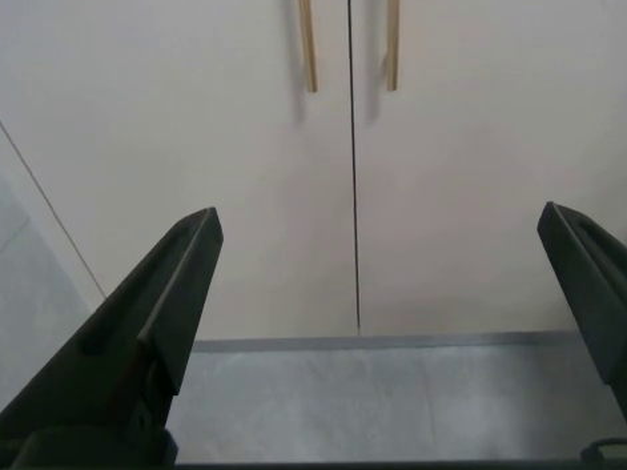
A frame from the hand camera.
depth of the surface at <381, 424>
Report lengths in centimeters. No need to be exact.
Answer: Approximately 76 centimeters.
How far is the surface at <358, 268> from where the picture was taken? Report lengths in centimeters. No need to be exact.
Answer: Roughly 64 centimeters.
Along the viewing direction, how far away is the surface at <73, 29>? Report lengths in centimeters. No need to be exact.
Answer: Roughly 43 centimeters from the viewpoint.
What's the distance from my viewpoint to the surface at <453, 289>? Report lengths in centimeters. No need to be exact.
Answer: About 67 centimeters.
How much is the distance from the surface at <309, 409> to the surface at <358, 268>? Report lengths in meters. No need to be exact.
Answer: Around 0.32 meters.
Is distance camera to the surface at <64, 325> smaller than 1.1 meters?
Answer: Yep.
